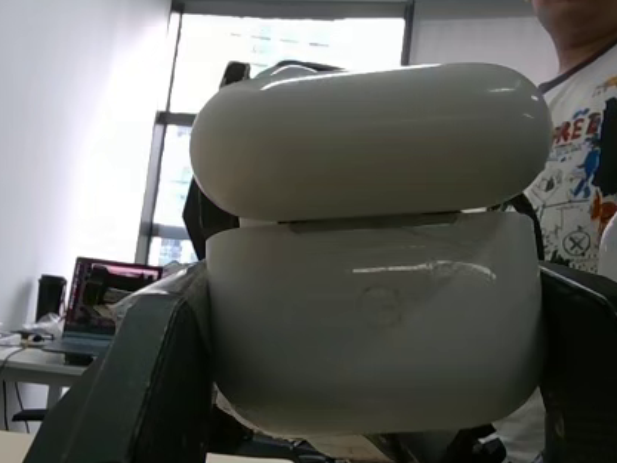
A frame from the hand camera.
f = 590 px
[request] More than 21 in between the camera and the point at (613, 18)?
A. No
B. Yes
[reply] B. Yes
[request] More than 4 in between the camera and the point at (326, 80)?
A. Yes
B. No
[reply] B. No
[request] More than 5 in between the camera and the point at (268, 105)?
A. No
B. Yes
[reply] A. No
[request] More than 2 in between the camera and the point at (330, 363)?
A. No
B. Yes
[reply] B. Yes
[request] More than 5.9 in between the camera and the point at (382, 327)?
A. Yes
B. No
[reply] B. No
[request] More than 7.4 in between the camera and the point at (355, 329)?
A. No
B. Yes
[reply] A. No
